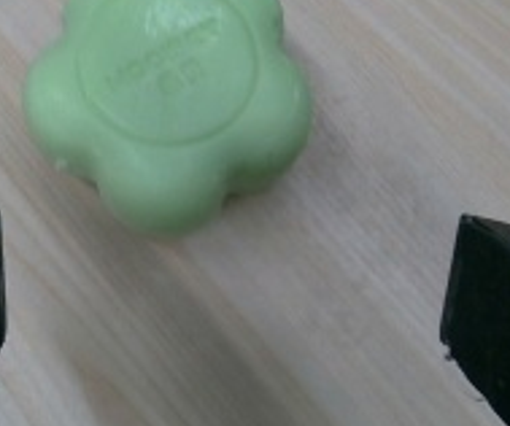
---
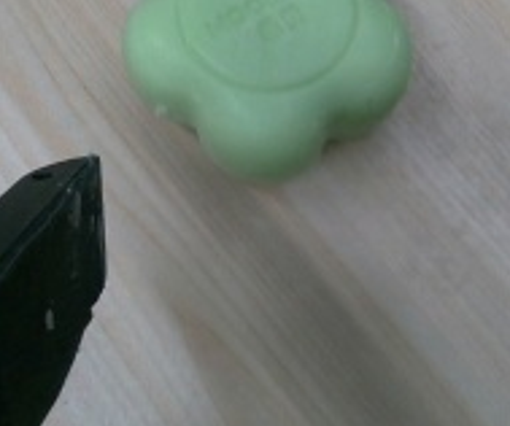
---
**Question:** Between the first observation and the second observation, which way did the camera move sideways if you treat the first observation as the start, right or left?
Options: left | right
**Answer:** left

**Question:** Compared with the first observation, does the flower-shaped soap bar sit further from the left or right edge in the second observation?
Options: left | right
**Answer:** left

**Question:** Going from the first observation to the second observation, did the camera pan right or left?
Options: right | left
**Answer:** left

